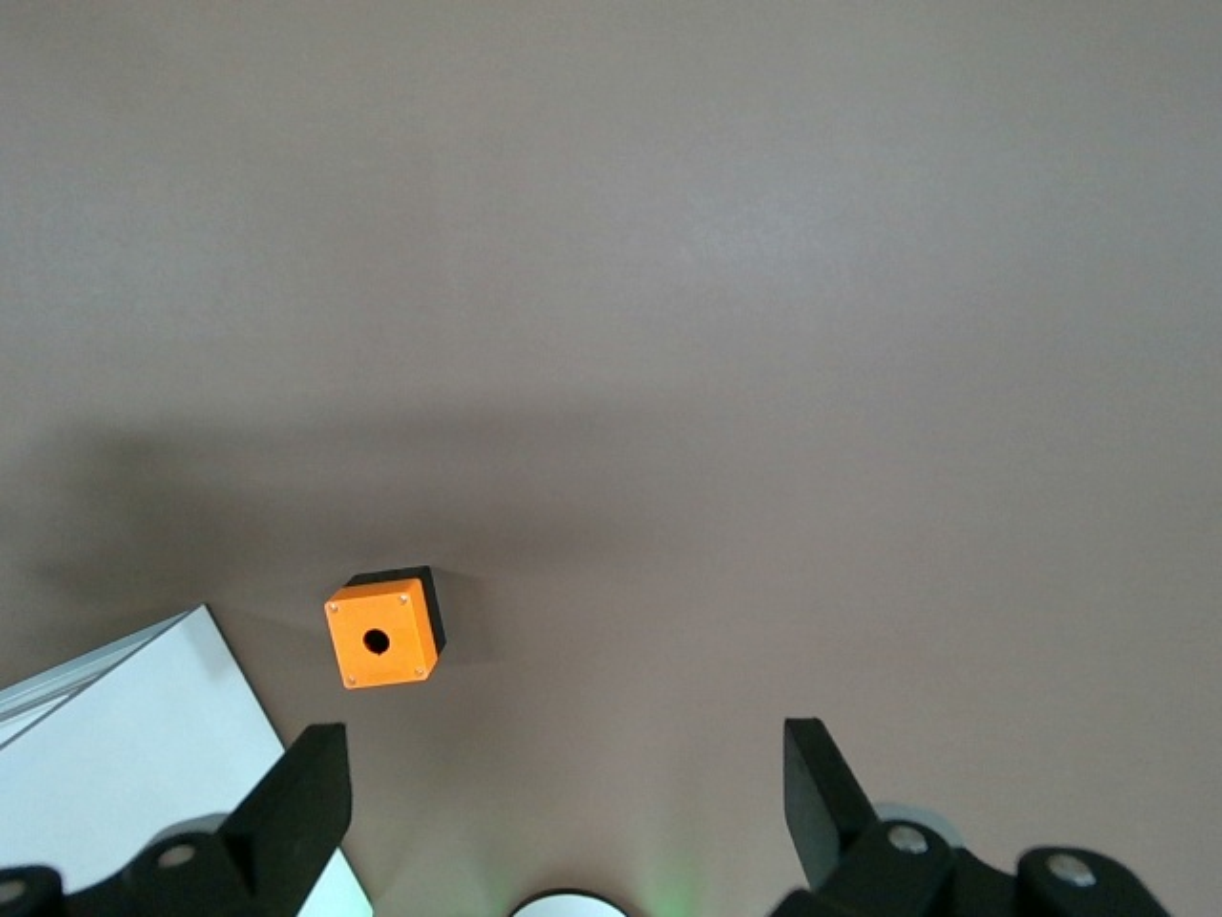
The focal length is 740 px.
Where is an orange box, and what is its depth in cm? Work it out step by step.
Pixel: (384, 619)
Endpoints: (332, 639), (439, 617)
Size in pixels = sqrt((439 - 332)^2 + (639 - 617)^2) = 109 px
Actual size ≈ 8.8 cm
Distance = focal length * actual size / size in pixels = 740 * 8.8 / 109 = 59.7 cm
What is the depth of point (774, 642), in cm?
65.9
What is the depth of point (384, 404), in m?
0.62
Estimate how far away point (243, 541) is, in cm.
65.6
